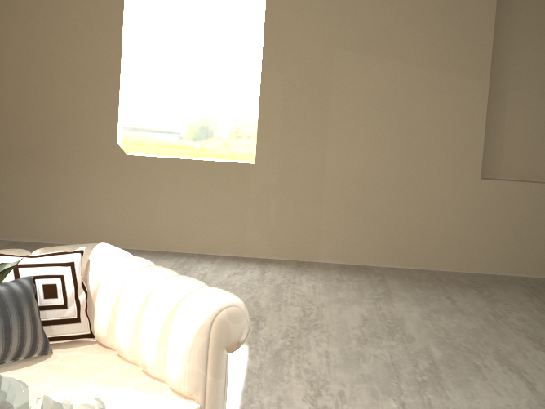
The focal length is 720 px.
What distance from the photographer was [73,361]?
5.26 feet

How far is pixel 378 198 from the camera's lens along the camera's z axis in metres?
4.64

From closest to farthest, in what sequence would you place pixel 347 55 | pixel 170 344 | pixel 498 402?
pixel 170 344, pixel 498 402, pixel 347 55

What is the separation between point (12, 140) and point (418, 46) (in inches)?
105

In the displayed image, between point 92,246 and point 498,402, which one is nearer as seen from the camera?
point 92,246

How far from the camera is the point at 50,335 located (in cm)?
168

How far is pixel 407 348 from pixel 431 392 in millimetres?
469

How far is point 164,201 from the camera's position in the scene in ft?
15.3

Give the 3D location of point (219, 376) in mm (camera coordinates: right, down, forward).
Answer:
(-107, 349, 1484)

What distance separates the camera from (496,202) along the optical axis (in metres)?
4.63

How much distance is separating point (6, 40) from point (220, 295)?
365 centimetres

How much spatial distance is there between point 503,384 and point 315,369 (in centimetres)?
69

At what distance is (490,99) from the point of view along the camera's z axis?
185 inches

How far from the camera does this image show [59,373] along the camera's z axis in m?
1.52

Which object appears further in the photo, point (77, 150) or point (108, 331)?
point (77, 150)

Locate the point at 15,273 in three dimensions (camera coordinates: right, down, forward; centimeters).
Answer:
(-59, 16, 166)

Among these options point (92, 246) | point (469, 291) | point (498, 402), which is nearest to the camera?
point (92, 246)

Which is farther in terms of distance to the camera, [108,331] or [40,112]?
[40,112]

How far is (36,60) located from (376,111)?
2189 mm

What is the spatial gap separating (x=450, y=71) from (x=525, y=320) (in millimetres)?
1694

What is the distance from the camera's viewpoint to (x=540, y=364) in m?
2.94

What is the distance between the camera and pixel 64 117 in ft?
15.1

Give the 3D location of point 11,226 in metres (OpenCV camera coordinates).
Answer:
(-1.70, 0.14, 4.68)
